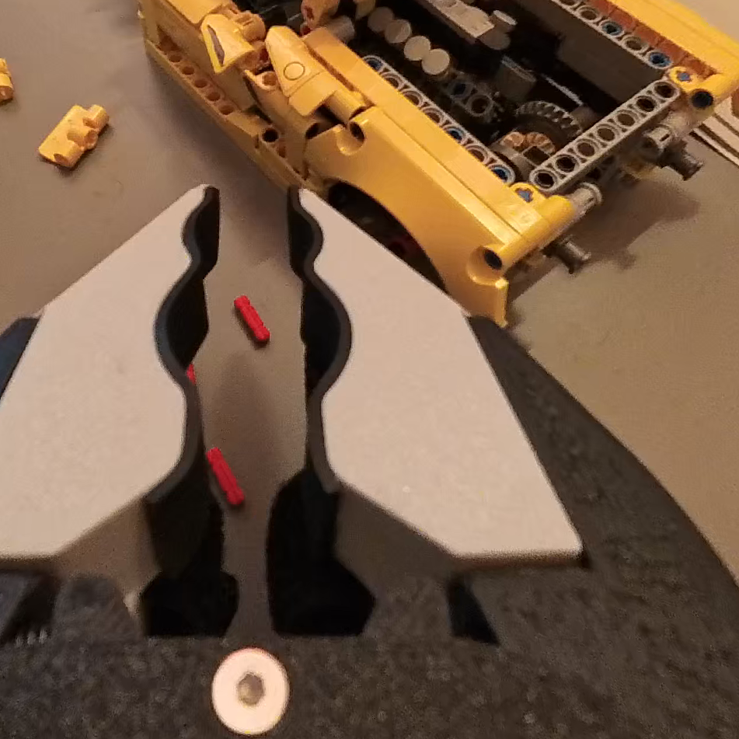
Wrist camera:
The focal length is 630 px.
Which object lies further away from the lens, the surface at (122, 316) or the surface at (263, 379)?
surface at (263, 379)
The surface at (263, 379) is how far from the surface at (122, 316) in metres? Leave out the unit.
0.090
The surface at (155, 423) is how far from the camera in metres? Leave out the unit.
0.076
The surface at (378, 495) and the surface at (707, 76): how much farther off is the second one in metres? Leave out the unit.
0.106
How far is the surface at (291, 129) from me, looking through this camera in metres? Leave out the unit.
0.168
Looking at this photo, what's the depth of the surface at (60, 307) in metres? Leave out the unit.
0.089
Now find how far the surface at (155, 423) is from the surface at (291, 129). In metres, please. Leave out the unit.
0.119
